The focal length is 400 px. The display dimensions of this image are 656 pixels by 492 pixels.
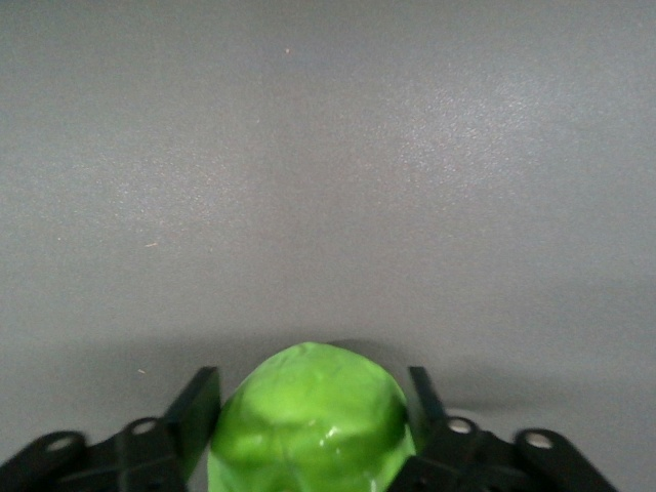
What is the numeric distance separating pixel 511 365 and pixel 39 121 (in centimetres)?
25.8

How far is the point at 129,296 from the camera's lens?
19.3cm

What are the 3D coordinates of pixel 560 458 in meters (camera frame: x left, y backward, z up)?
(-0.055, -0.095, -0.051)

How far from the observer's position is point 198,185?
192 millimetres

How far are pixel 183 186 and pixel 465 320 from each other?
14.8 cm

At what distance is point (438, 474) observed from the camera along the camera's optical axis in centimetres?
8.5

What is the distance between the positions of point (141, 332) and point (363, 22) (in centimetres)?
18.4

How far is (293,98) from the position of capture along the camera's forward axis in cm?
19.0

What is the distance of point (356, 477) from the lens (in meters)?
0.12

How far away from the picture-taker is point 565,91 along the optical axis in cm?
18.2

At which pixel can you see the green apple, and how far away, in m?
[313,425], 0.125 m

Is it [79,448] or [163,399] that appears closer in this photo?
[79,448]

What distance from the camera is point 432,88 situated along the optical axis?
18.5cm

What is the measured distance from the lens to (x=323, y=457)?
121 millimetres

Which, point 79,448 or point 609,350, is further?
point 609,350

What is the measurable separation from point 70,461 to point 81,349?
0.11 m

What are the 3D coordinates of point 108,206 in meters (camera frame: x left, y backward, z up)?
(0.110, -0.194, 0.020)
